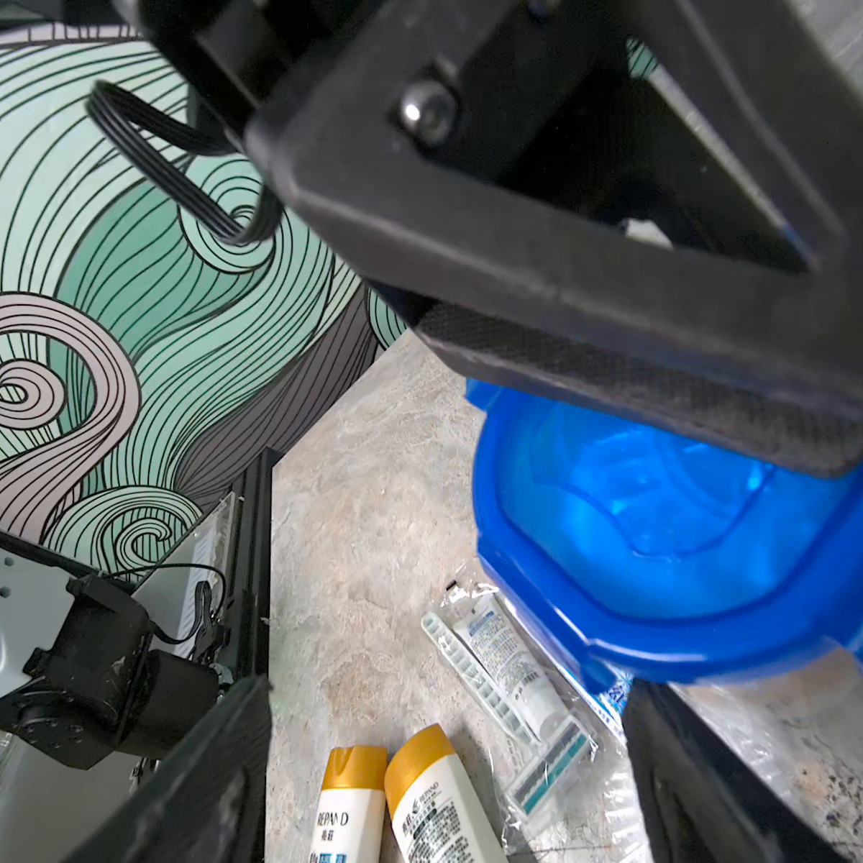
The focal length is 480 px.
### How far laterally do the gripper fingers have to travel to be aligned with the razor at <546, 770>?
[1] right by 4.6 centimeters [2] left by 4.6 centimeters
1

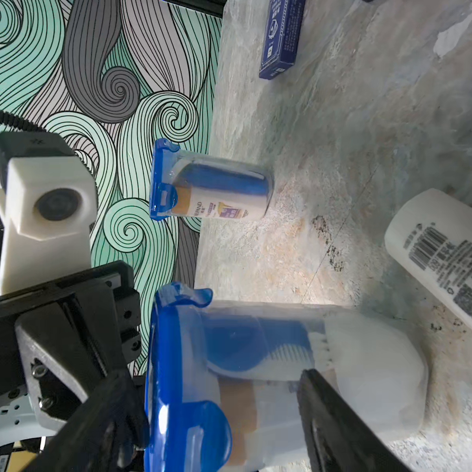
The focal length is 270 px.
### How far laterally do the gripper fingers have to travel to be aligned with the small dark-blue card box at <281, 41>?
[1] left by 8.1 centimeters [2] right by 8.1 centimeters
2

